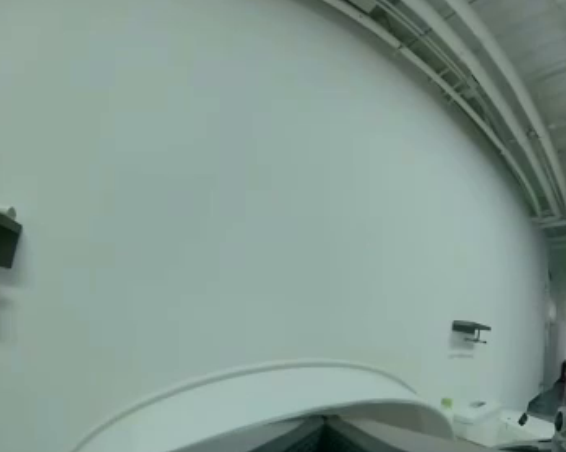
* **the spot at 535,322 camera distance (inches):** 64.3
* **the spot at 373,186 vs the spot at 148,291 nearer:** spot at 148,291
* **depth of the spot at 355,358 (inches):** 26.2
* **Euclidean the spot at 291,363–the spot at 148,291 (inches):** 15.6
